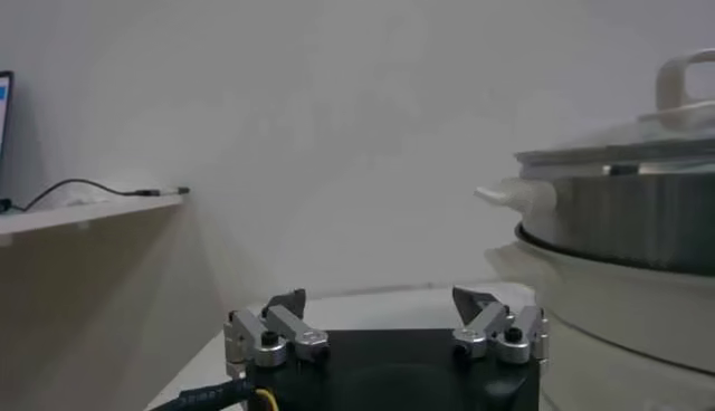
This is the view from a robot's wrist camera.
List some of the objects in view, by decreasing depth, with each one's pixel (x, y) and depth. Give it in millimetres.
white wall shelf: [10, 225], 359 mm
white electric cooking pot: [616, 232], 223 mm

